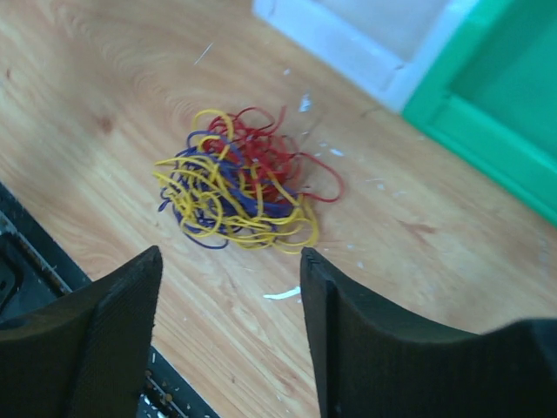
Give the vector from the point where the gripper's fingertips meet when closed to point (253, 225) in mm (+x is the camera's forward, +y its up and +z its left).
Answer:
(94, 8, -2)

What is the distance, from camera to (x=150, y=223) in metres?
0.301

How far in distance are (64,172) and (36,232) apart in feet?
0.219

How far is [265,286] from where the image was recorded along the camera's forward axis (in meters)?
0.278

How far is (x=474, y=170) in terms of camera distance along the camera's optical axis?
24.6cm

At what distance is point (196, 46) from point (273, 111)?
0.280 feet

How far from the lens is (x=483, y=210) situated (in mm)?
245

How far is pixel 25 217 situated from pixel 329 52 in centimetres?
31.3

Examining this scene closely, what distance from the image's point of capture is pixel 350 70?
233 millimetres

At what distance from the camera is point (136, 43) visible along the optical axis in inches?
12.03

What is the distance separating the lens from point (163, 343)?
0.298 metres

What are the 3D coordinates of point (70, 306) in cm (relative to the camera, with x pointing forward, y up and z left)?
(8.2, -2.2, 4.8)

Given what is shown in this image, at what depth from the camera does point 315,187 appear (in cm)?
27.0

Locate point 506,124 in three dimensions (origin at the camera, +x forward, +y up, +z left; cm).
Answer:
(24.0, 5.2, -13.9)

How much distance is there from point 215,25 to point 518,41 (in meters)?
0.206

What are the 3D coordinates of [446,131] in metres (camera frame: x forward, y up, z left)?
(0.216, 0.043, -0.093)

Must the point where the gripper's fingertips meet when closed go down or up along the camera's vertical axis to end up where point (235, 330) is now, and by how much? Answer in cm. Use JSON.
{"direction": "down", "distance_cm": 7.4}

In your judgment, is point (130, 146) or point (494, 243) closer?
point (494, 243)

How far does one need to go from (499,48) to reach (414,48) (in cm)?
4.9

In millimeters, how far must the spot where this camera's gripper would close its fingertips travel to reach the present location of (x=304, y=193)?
130

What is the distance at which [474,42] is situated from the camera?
0.586 feet

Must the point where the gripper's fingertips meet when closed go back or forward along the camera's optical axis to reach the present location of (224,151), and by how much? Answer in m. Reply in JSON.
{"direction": "forward", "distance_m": 0.078}

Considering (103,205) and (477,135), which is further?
(103,205)

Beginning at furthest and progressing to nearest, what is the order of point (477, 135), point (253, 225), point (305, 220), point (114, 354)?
point (305, 220), point (253, 225), point (477, 135), point (114, 354)

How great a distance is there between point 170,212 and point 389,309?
0.239 m

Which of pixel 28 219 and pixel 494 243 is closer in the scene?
pixel 494 243

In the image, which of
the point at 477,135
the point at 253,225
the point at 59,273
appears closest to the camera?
the point at 477,135
